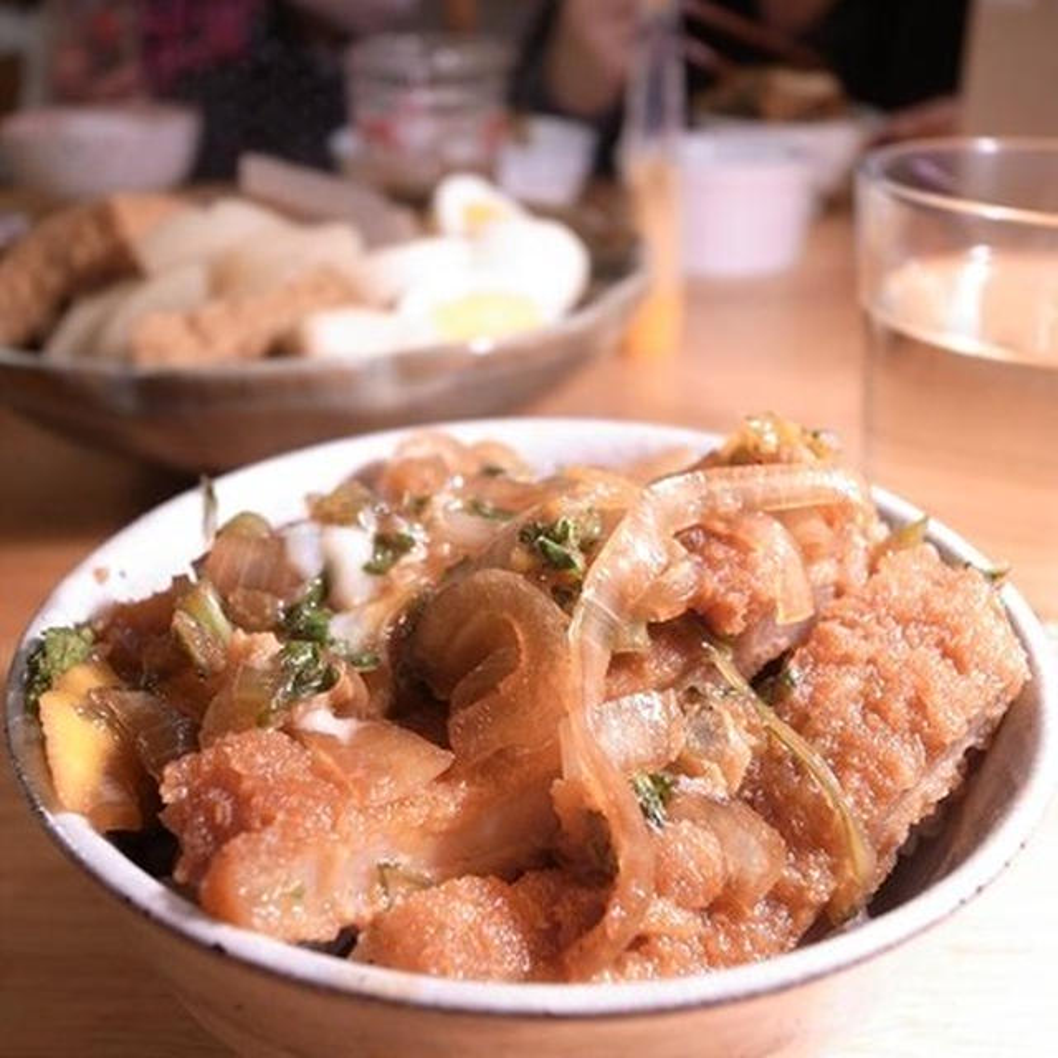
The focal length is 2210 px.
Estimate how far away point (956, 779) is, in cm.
42.2
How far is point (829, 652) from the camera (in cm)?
42.7
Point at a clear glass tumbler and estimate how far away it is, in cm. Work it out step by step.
Pixel: (428, 106)
Endpoints: (367, 172), (495, 40)
Apparent size = √((495 − 367)² + (172 − 40)²) = 184 px
Physical size ≈ 8.6 cm
Depth = focal length × physical size / apparent size = 2210 × 8.6 / 184 = 103.3 cm
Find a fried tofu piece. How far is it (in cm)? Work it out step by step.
Pixel: (235, 323)
Endpoints: (129, 354), (351, 288)
Apparent size = √((351 − 129)² + (354 − 288)²) = 232 px
Physical size ≈ 6.6 cm
Depth = focal length × physical size / apparent size = 2210 × 6.6 / 232 = 62.9 cm
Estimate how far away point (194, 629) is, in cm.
43.1
